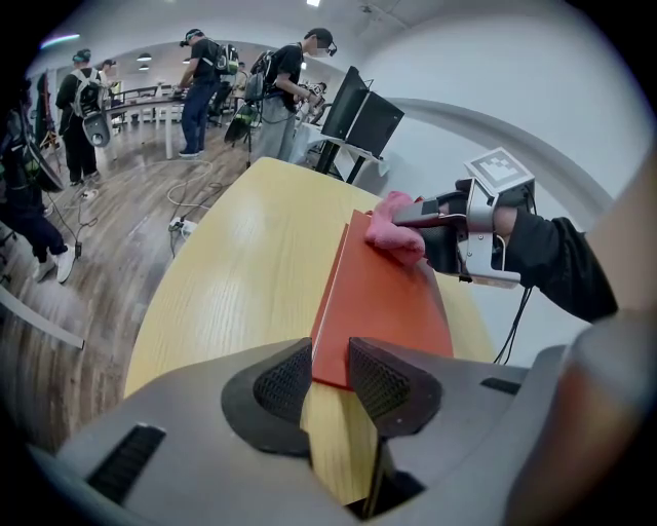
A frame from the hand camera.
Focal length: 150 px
[request] Depth to the surface at (431, 272), please.
[reply] approx. 23 cm
[request] Q: distance between the cloth seen at (395, 235) and the surface at (406, 125)?
[reply] approx. 198 cm
[request] Depth-wise, the cloth seen at (395, 235) or the book seen at (385, 299): which comes first?
[reply] the book
[request] Which of the surface at (217, 160) and the surface at (301, 349) is the camera farther from?
[reply] the surface at (217, 160)
[request] Of the two, the surface at (406, 125) and the surface at (429, 182), which one is farther back?
[reply] the surface at (406, 125)
[request] How far are the book seen at (385, 299) and the surface at (418, 333) from each other?
[reply] approx. 5 cm
